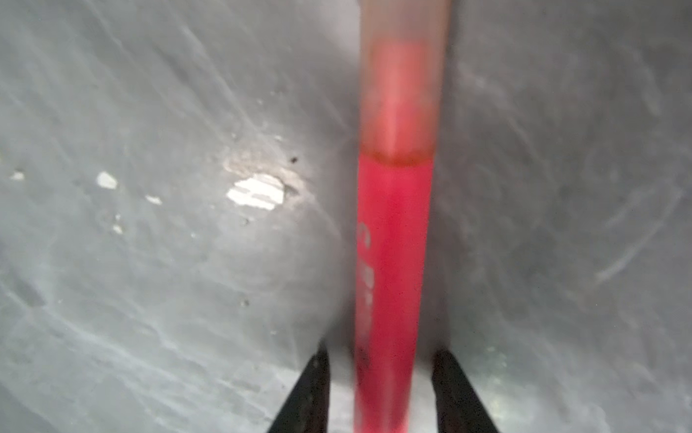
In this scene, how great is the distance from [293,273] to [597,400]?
0.313 feet

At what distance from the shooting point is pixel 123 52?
0.231ft

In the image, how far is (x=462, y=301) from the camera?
8.7cm

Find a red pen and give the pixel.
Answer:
[390,279]

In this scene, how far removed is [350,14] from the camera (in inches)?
2.39

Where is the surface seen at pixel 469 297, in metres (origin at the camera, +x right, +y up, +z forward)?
(0.033, -0.019, 0.086)

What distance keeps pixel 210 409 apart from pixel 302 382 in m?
0.052

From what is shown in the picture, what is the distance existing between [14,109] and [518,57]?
10.9 centimetres

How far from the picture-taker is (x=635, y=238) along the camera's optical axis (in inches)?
2.87

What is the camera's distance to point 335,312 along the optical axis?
0.094 meters

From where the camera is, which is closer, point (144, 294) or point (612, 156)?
point (612, 156)

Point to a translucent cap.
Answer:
[407,24]

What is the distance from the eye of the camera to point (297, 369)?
10.5 centimetres

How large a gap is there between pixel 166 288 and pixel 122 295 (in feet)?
0.044

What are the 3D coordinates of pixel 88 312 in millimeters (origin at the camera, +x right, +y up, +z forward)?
(-72, -24, 105)

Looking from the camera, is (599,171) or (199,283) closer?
(599,171)

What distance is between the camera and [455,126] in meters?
0.067

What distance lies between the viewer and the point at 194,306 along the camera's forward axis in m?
0.099
